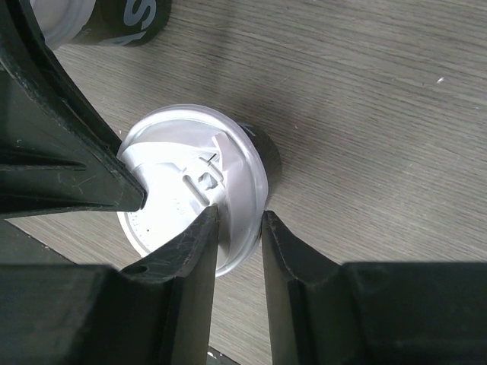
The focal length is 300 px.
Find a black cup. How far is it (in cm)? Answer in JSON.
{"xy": [129, 23], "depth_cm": 18.8}
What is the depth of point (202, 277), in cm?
8.6
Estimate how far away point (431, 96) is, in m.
0.181
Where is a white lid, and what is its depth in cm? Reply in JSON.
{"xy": [193, 160], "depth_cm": 13.1}
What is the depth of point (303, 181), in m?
0.223
